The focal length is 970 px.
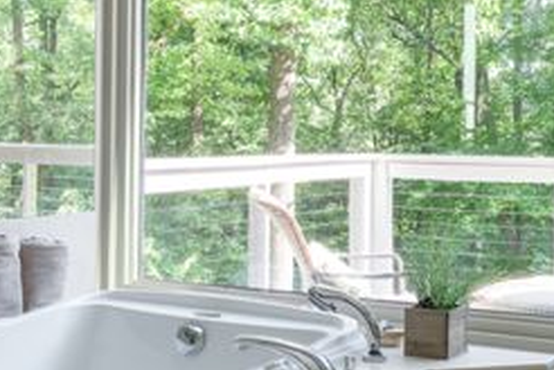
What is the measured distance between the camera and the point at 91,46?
3506 millimetres

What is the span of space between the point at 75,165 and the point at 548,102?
1673 mm

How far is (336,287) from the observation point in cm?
307

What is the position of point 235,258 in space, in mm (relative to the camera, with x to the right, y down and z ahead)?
(-138, 250, 3409)

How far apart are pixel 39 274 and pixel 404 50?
1.35 metres

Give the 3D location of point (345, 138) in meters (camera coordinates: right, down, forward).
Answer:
(0.23, -0.15, 3.17)

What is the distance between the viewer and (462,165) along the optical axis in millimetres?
2923

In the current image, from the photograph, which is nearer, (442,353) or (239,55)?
(442,353)

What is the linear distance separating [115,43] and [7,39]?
0.39m

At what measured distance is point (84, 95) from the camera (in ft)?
11.5

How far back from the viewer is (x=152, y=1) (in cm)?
351

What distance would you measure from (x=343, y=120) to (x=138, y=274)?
3.12 feet

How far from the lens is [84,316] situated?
2969 mm

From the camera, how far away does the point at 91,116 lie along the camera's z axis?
3516 millimetres

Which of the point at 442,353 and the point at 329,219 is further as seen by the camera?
the point at 329,219

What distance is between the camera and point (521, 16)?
2.73 m

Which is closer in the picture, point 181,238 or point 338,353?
point 338,353

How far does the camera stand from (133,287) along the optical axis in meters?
3.50

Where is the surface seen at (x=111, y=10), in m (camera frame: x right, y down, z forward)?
(-0.58, -0.62, 3.48)

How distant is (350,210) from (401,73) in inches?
19.3

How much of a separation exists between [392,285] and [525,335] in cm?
55
